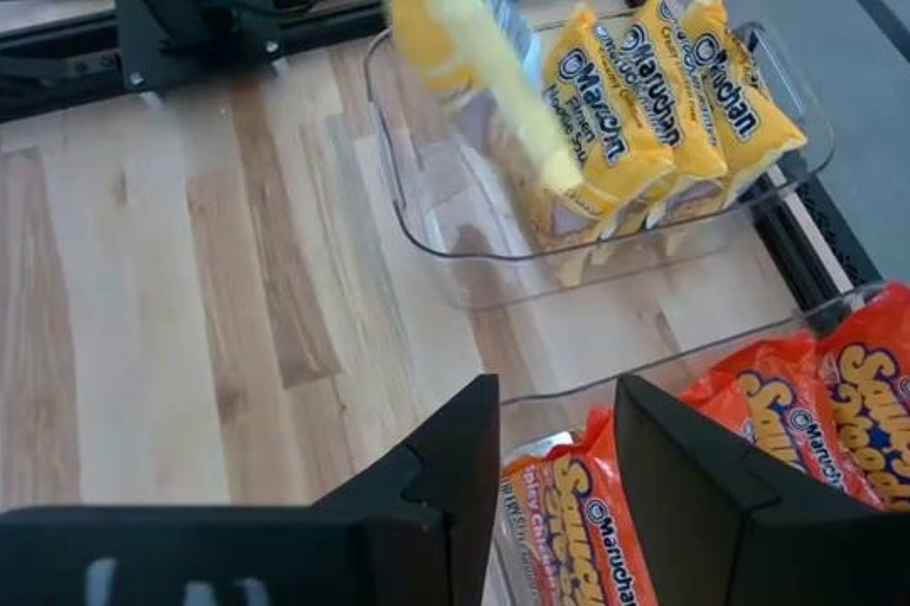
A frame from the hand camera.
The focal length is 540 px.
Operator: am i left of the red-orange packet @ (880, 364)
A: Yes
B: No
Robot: A
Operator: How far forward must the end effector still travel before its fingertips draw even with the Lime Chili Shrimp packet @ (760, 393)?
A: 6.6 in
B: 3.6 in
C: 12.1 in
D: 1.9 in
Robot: A
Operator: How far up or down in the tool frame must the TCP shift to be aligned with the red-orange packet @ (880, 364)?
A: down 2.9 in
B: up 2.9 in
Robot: A
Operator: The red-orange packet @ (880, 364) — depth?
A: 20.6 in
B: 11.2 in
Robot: B
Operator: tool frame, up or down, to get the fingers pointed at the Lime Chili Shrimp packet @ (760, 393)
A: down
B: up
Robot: A
